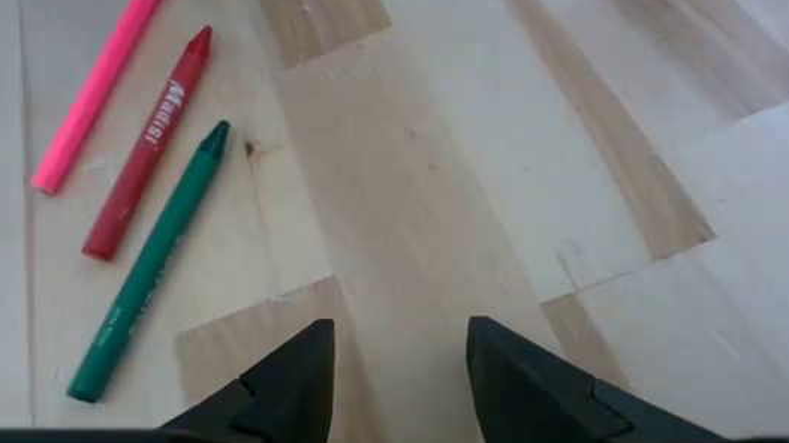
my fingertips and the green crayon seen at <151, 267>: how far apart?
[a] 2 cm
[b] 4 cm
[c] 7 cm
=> [c] 7 cm
